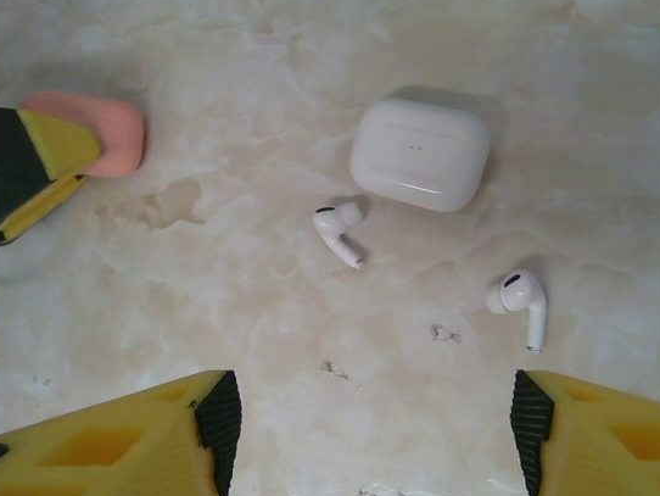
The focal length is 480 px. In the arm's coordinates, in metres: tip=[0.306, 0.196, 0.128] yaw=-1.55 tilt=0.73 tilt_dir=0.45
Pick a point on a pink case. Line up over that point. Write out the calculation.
Pink case: pixel (124, 138)
Going straight down, the gripper lands at: (470, 349)
Gap right in the picture ≈ -0.177 m
Gap up in the picture ≈ 0.108 m
Picture right, in the arm's axes = (cos(yaw), sin(yaw)) = (cos(-1.55), sin(-1.55)) = (0.021, -1.000)
Picture up, in the arm's axes = (-sin(yaw), cos(yaw)) = (1.000, 0.021)
Move = gap right × picture right + gap up × picture up = -0.177 × (0.021, -1.000) + 0.108 × (1.000, 0.021) = (0.104, 0.179) m
Target = tip + move = (0.306, 0.196) + (0.104, 0.179) = (0.410, 0.375) m
Distance to move = √(0.104² + 0.179²) = 0.207 m
Lined up already (within 0.02 m)? 0.207 ≥ 0.02, so no
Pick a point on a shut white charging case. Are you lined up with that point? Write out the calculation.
Shut white charging case: pixel (420, 151)
Going straight down, the gripper lands at: (470, 349)
Gap right in the picture ≈ -0.014 m
Gap up in the picture ≈ 0.082 m
Picture right, in the arm's axes = (cos(yaw), sin(yaw)) = (cos(-1.55), sin(-1.55)) = (0.021, -1.000)
Picture up, in the arm's axes = (-sin(yaw), cos(yaw)) = (1.000, 0.021)
Move = gap right × picture right + gap up × picture up = -0.014 × (0.021, -1.000) + 0.082 × (1.000, 0.021) = (0.082, 0.016) m
Target = tip + move = (0.306, 0.196) + (0.082, 0.016) = (0.388, 0.212) m
Distance to move = √(0.082² + 0.016²) = 0.084 m
Lined up (within 0.02 m)? 0.084 ≥ 0.02, so no
